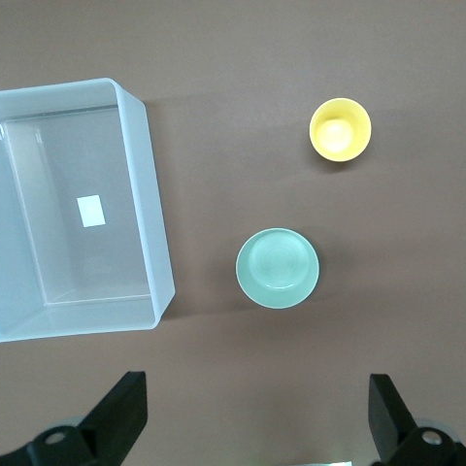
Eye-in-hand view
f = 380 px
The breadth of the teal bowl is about 124mm.
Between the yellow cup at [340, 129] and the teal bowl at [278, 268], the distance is 225mm.
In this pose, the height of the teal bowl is 20mm.
